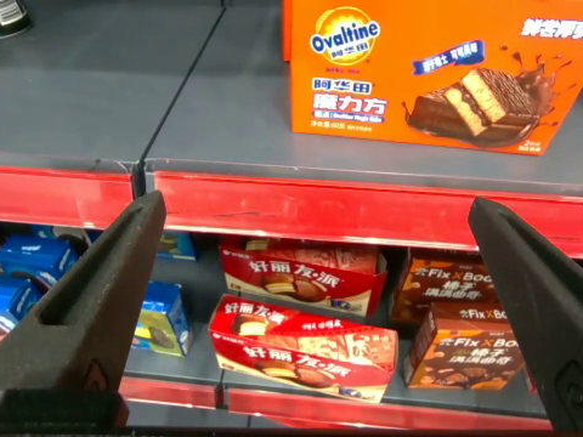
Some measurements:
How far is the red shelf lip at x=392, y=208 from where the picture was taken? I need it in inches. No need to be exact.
Approximately 10 inches

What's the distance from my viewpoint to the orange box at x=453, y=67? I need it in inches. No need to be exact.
Approximately 9 inches

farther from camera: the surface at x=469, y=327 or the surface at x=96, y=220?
The surface at x=469, y=327

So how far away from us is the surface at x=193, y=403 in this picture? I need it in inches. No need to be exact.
Approximately 23 inches

